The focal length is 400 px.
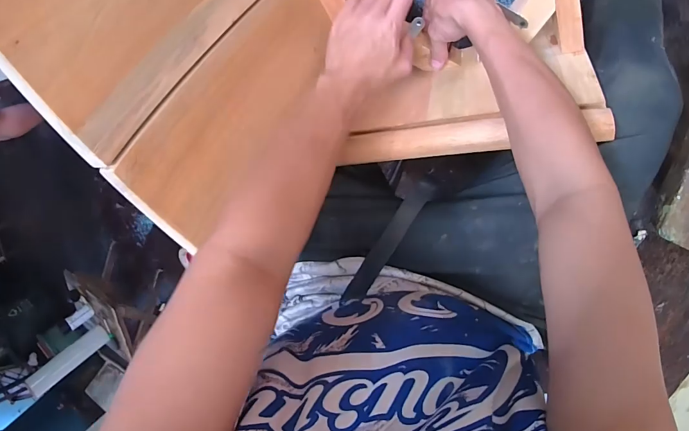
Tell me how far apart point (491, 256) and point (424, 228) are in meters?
0.084

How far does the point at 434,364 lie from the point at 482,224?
0.627 ft

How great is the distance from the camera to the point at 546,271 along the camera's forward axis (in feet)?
0.872

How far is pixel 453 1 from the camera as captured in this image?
14.83 inches

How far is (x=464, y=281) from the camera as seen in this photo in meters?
0.432

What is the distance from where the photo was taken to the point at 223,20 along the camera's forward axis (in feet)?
1.089

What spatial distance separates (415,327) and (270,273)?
0.446 feet

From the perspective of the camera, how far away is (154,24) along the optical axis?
27.3 cm

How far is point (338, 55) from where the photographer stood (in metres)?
0.412

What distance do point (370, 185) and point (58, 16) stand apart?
16.88 inches

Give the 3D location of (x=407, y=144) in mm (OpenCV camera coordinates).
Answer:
(73, -82, 448)

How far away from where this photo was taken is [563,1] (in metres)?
0.366

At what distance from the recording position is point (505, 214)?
418 millimetres

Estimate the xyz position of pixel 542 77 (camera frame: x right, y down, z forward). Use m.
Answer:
(0.181, -0.120, 0.307)

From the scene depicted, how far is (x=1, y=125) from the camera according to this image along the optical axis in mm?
1263

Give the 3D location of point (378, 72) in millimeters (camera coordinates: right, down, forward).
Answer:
(39, -155, 408)
